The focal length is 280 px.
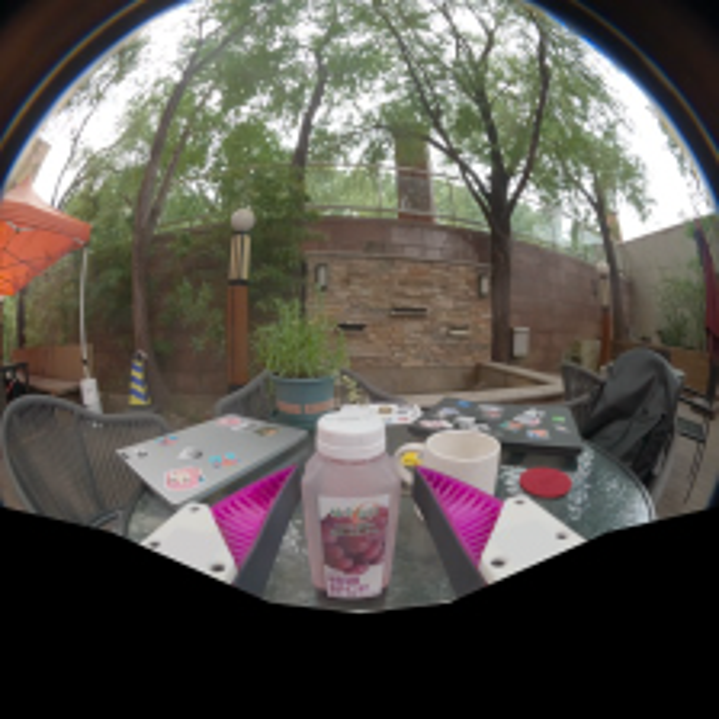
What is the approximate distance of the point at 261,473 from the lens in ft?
1.24

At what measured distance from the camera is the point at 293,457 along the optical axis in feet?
1.48

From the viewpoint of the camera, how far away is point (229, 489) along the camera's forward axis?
0.32 m
